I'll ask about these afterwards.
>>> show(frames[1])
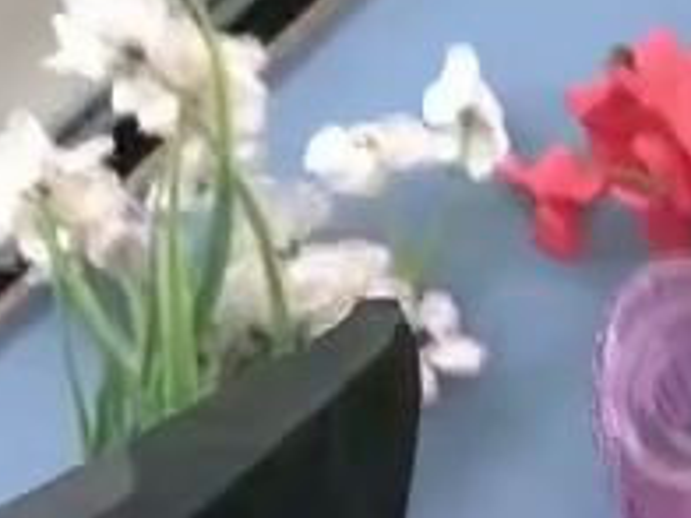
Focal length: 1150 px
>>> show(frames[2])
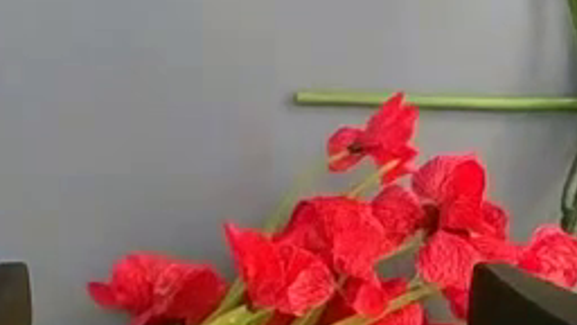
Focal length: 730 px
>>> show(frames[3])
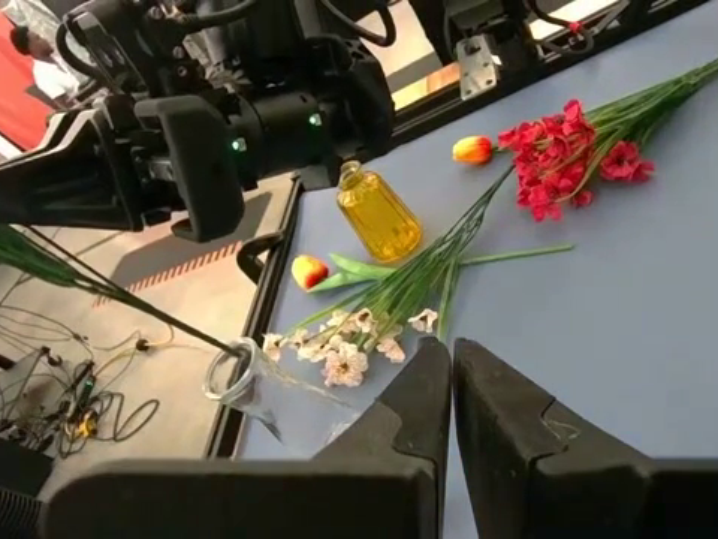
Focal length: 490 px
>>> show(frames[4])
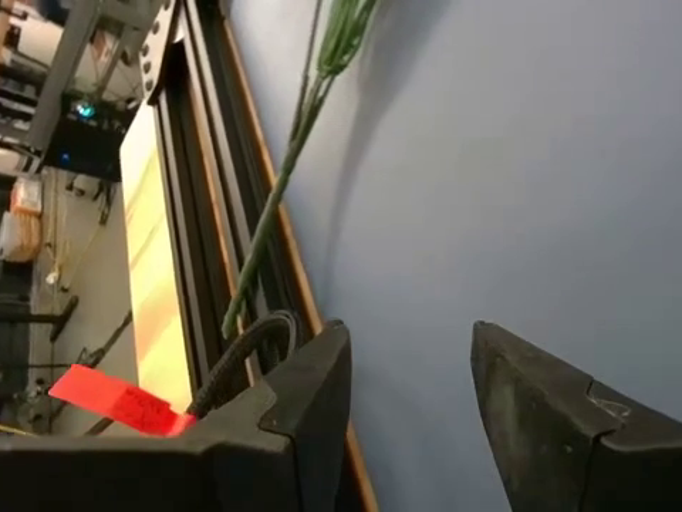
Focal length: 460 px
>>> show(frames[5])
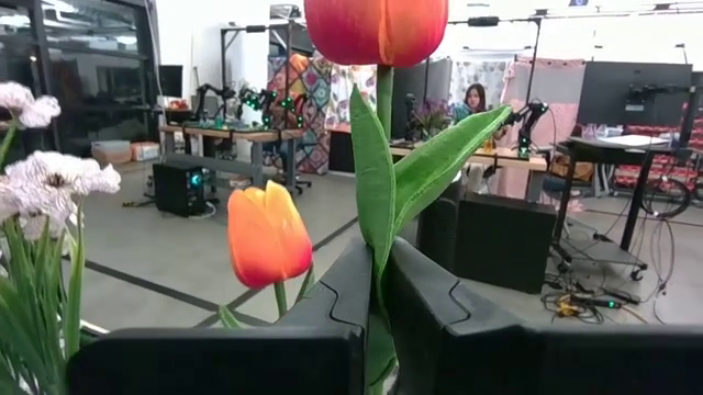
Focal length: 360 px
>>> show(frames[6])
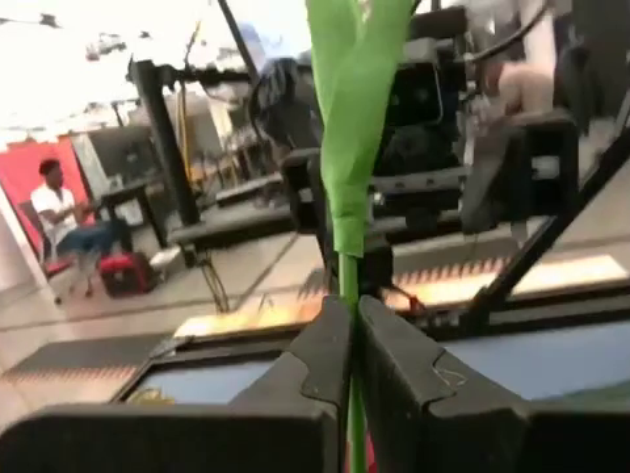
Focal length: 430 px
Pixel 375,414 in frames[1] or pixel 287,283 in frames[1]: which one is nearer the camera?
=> pixel 375,414 in frames[1]
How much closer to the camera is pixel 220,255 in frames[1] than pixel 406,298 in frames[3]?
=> 0.17 m
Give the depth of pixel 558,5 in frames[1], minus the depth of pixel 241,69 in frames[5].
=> -3.89 m
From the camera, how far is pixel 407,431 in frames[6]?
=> 0.06 m
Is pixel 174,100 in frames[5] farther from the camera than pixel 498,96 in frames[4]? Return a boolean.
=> true
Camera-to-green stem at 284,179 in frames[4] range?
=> 0.19 m
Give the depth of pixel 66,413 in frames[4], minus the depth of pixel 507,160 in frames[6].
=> 2.98 m
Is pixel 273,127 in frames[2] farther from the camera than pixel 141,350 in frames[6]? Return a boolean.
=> false
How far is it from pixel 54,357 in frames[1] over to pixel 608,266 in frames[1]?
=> 0.16 m
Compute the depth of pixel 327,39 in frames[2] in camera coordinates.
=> 0.28 m
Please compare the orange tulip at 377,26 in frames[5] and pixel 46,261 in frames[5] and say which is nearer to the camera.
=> the orange tulip at 377,26 in frames[5]
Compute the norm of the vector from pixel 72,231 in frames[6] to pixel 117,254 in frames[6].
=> 0.60 m
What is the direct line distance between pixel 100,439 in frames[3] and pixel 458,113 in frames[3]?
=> 2.34 m
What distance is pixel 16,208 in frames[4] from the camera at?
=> 4.44 m
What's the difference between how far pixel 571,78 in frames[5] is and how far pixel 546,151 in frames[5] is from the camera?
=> 0.77 m
